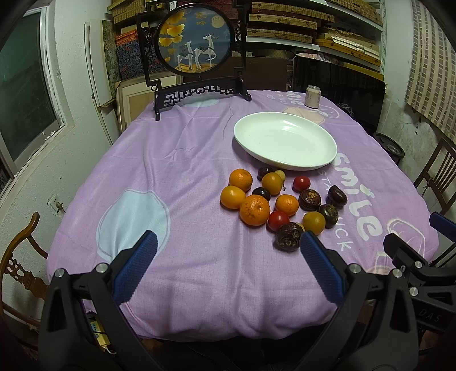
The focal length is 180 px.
Which is nearer to us in this shot, the small orange fruit located at 254,210 or the white plate? Tell me briefly. The small orange fruit sits closer.
Measured side to side, is the small orange fruit located at 254,210 larger than 2 cm? Write 1 for yes and 0 for no. 1
